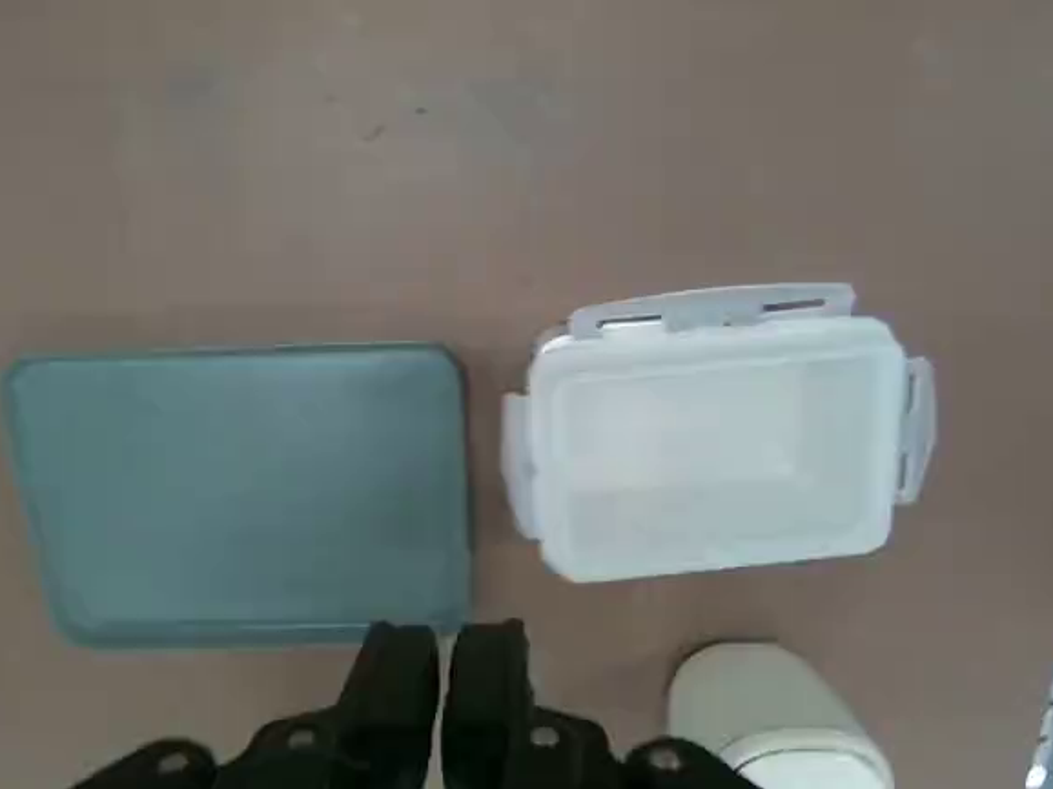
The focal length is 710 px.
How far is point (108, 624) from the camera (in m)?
0.581
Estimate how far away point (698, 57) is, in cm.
47.3
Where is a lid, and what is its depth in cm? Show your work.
Location: (270, 496)
Edge pixels: (25, 506), (466, 487)
Apparent size = sqrt((466 - 25)^2 + (506 - 487)^2) = 441 px
Real size: about 35.1 cm
Distance = focal length * real size / apparent size = 710 * 35.1 / 441 = 56.5 cm
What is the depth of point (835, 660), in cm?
60.7
